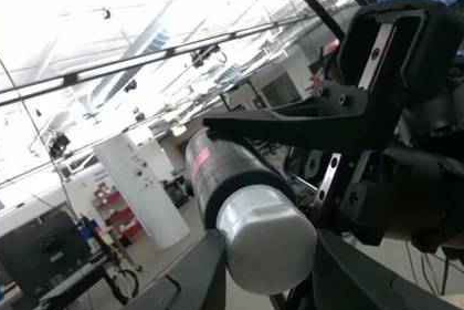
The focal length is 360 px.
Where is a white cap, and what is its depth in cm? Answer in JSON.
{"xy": [270, 233], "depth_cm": 9.7}
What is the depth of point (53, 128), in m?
4.478
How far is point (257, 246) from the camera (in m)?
0.097
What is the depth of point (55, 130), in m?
4.479
